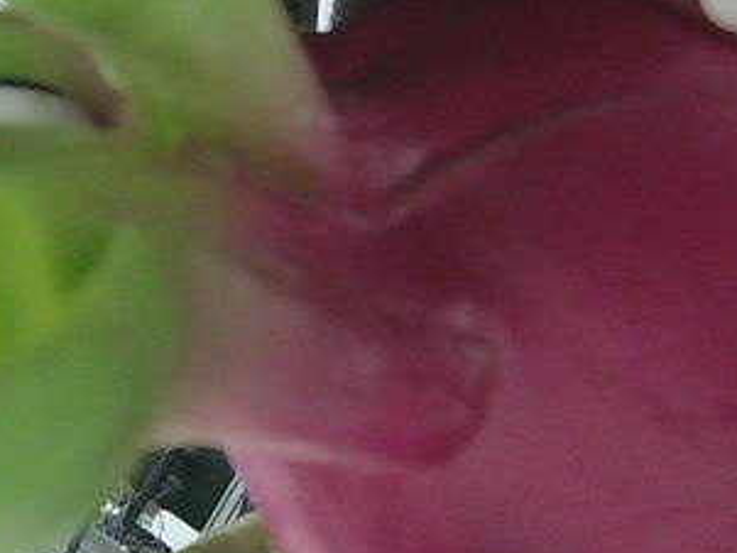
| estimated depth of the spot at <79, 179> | 3.4 inches |
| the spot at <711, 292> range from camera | 3.8 inches |
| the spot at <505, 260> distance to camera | 3.8 inches |
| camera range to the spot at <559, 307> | 3.8 inches |
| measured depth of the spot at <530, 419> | 3.9 inches |
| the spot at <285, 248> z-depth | 3.6 inches |
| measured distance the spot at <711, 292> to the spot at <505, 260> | 0.7 inches |
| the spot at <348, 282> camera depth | 3.7 inches |
